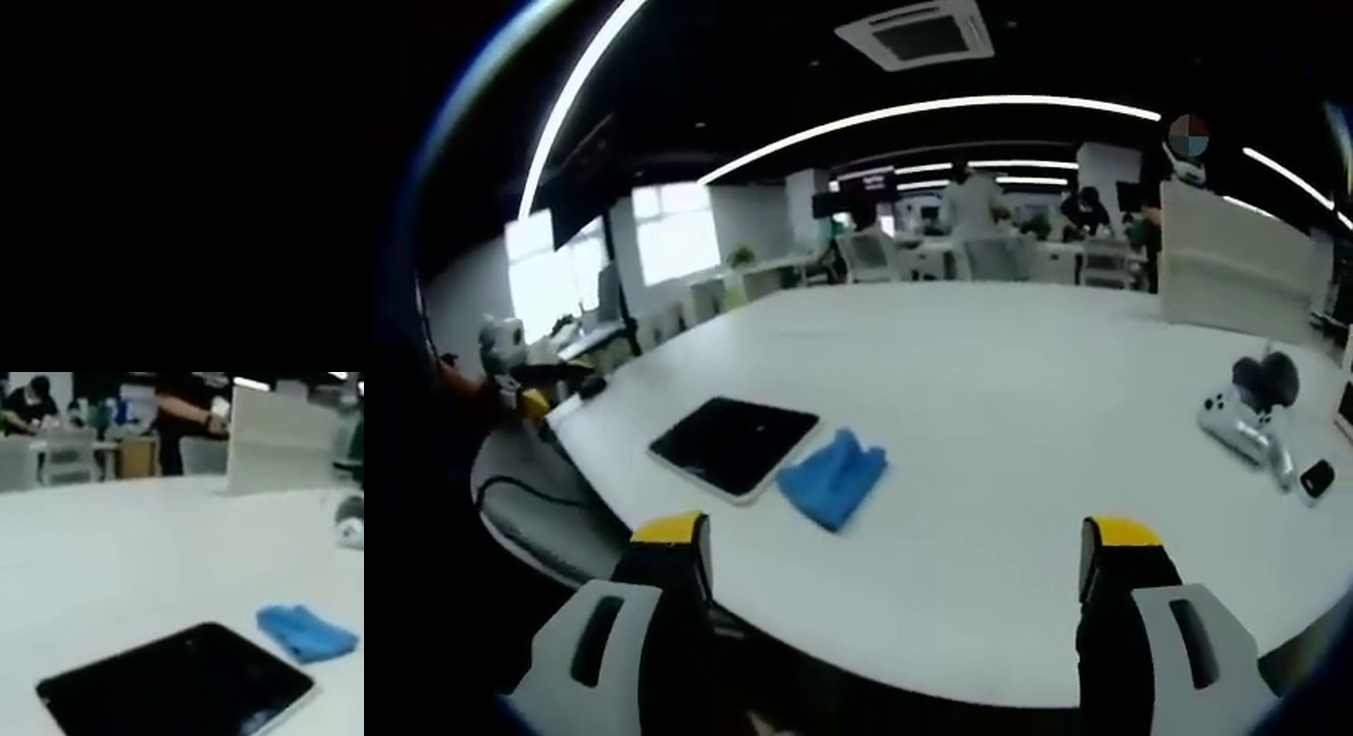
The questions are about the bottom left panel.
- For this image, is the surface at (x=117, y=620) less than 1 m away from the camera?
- Yes.
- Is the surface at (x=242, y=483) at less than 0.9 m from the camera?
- No.
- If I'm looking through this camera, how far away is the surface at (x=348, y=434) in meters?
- 1.6 m.
